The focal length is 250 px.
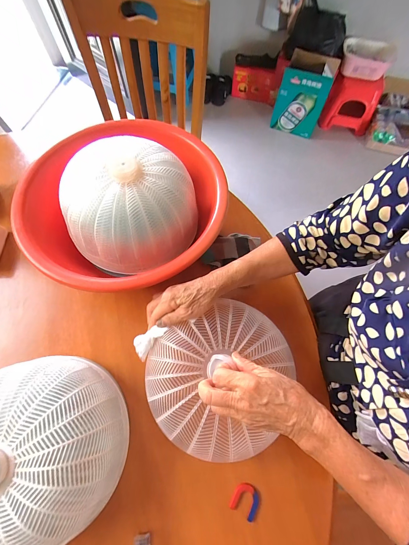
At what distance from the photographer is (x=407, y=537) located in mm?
216

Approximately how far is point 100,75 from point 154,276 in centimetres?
88.7

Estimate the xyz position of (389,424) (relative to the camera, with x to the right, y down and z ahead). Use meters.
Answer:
(0.200, 0.164, 0.268)

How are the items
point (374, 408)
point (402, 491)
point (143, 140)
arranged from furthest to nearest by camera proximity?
point (143, 140) > point (374, 408) > point (402, 491)

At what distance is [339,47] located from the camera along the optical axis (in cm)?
149.6

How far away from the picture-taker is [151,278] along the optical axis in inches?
14.89

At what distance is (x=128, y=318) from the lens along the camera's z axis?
47.0 cm

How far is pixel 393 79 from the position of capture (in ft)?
5.331

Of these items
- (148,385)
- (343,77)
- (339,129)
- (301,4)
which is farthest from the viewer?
(339,129)

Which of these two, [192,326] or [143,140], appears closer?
[192,326]

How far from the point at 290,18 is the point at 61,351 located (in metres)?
1.934

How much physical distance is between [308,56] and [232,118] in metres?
0.522

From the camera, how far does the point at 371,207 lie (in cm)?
26.8

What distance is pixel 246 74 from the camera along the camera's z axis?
5.371 ft

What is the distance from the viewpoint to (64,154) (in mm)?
473

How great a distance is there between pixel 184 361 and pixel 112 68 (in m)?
0.980

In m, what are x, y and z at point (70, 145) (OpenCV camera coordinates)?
(-0.255, -0.242, 0.471)

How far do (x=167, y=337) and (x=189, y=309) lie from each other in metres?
0.056

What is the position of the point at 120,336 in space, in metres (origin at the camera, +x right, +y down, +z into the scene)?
(-0.157, 0.120, 0.461)

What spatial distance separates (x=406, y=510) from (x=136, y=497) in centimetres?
33.5

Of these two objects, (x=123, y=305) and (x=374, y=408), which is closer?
(x=374, y=408)

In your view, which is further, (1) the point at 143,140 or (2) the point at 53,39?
(2) the point at 53,39

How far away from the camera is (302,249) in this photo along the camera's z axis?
0.356m
